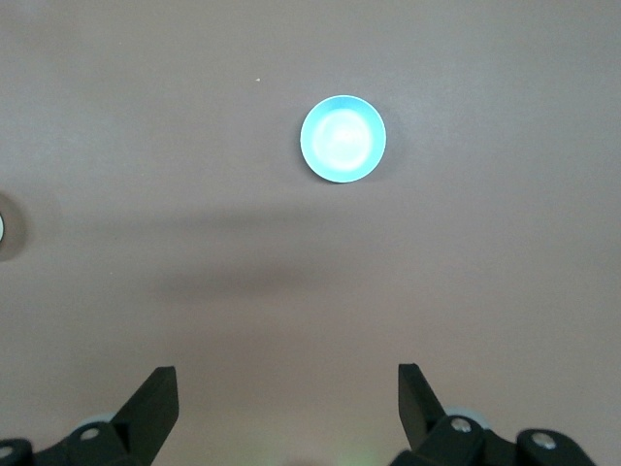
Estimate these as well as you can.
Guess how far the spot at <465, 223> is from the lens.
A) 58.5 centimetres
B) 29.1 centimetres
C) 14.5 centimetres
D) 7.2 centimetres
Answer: A
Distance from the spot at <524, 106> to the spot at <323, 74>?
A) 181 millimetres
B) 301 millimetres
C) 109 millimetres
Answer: B
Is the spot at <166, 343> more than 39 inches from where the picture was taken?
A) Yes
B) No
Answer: B
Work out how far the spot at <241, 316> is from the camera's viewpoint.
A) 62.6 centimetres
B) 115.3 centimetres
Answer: A
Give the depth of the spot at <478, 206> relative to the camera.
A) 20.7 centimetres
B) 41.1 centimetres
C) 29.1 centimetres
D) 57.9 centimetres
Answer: D
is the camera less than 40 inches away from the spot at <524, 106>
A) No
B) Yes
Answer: B
